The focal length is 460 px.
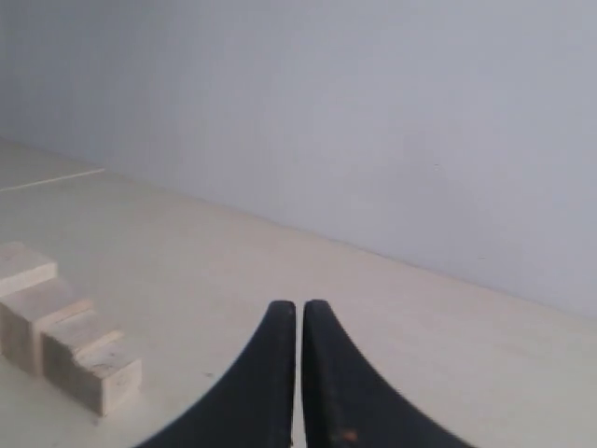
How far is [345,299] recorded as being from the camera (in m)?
0.596

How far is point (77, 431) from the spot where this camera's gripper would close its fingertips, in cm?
35.0

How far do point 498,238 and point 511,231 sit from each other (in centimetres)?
2.0

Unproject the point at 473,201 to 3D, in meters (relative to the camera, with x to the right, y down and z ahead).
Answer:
(0.238, -0.006, 0.625)

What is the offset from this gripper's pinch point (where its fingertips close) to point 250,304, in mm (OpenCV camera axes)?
(-57, 90, 447)

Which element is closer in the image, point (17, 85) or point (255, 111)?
point (255, 111)

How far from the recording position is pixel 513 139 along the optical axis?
0.581 m

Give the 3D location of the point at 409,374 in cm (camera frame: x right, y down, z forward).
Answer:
(11.4, 17.2, 47.2)

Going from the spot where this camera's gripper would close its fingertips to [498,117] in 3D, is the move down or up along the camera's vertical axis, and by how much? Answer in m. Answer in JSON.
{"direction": "up", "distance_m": 0.143}

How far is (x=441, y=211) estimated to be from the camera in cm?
65.0

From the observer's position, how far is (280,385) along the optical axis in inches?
3.06

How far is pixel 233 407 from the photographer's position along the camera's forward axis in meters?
0.071

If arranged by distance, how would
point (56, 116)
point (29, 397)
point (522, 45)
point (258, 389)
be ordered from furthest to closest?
point (56, 116) > point (522, 45) > point (29, 397) > point (258, 389)

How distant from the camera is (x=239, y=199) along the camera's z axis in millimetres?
828

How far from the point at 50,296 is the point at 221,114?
433 mm

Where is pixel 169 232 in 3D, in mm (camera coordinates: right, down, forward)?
(-205, 43, 738)

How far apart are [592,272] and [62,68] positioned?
3.291 ft

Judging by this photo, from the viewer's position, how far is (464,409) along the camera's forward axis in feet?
1.423

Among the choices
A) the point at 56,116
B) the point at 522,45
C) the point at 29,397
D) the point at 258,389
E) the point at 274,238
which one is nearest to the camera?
the point at 258,389

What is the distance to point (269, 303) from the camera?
573mm

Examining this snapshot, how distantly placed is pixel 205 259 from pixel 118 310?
0.514 feet

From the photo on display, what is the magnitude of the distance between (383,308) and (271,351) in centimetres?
51.8

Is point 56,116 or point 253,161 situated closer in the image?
point 253,161

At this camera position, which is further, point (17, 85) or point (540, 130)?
point (17, 85)

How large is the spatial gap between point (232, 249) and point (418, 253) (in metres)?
0.279

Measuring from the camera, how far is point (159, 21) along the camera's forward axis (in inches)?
31.56

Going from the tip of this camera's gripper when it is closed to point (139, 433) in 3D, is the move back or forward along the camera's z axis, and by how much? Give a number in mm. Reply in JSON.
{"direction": "forward", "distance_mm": 261}
